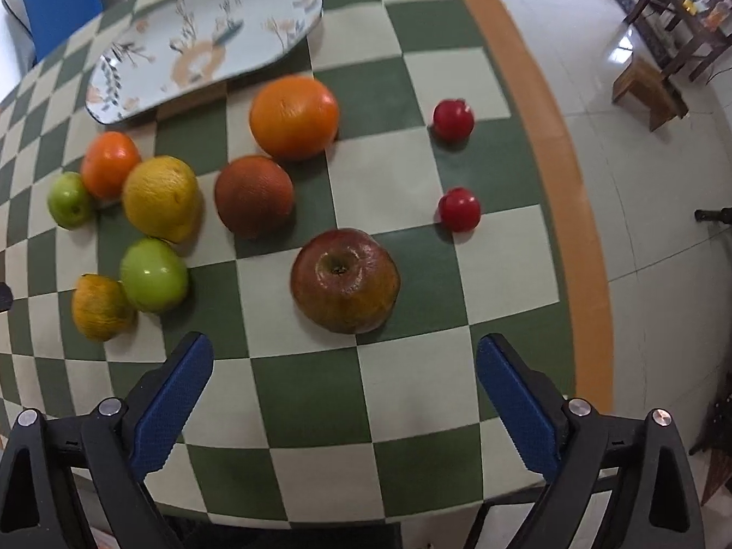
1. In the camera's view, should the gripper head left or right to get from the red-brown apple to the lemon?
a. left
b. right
a. left
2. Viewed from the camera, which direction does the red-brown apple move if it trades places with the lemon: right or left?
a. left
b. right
a. left
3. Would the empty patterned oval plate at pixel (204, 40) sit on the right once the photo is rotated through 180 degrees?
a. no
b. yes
b. yes
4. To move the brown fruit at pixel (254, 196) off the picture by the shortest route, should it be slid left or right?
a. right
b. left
b. left
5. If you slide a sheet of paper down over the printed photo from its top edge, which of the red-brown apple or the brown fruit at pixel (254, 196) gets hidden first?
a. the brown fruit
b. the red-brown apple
a. the brown fruit
